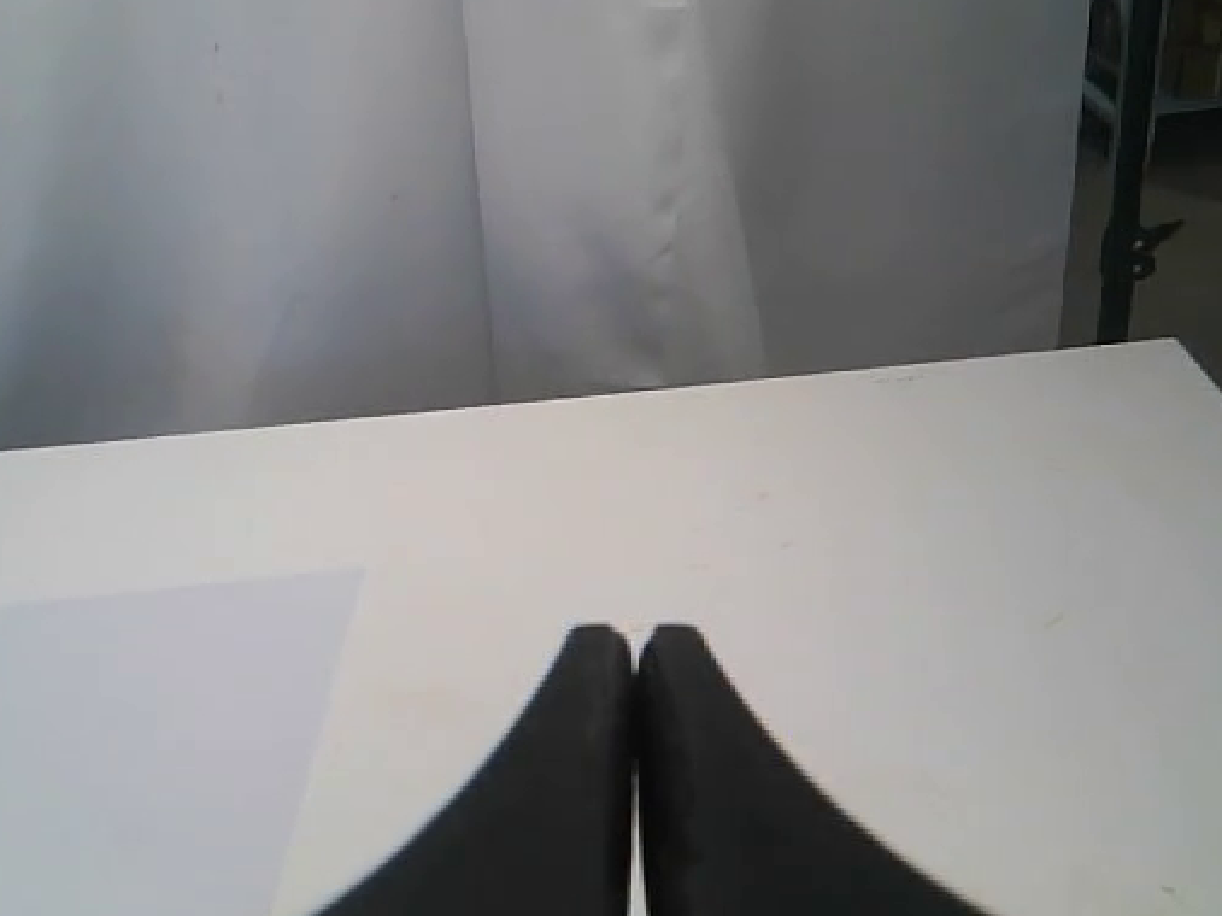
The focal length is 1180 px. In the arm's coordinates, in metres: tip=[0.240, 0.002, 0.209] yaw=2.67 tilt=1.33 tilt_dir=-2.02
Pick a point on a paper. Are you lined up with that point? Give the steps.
Paper: at (80, 770)
Going straight down, the gripper lands: below the image
Offset right in the image: about -0.224 m
Offset up in the image: about 0.232 m
Image right, in the arm's axes = (cos(yaw), sin(yaw)) = (cos(2.67), sin(2.67)) = (-0.891, 0.454)
Image up, in the arm's axes = (-sin(yaw), cos(yaw)) = (-0.454, -0.891)
Move = offset right * image right + offset up * image up = -0.224 * (-0.891, 0.454) + 0.232 * (-0.454, -0.891) = (0.094, -0.308) m
Goal = tip + move = (0.240, 0.002) + (0.094, -0.308) = (0.334, -0.306) m
Distance to move = sqrt(0.094^2 + (-0.308)^2) = 0.322 m
Lined up (within 0.02 m)? 0.322 >= 0.02, so no
